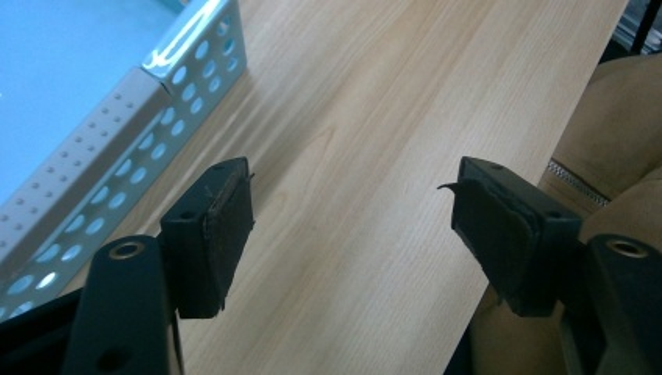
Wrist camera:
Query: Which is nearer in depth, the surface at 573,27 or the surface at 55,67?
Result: the surface at 55,67
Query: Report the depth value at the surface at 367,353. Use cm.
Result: 18.0 centimeters
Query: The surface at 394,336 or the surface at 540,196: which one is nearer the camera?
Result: the surface at 540,196
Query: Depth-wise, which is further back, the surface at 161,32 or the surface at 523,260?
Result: the surface at 161,32
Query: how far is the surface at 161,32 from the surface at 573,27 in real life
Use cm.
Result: 27.8 centimeters
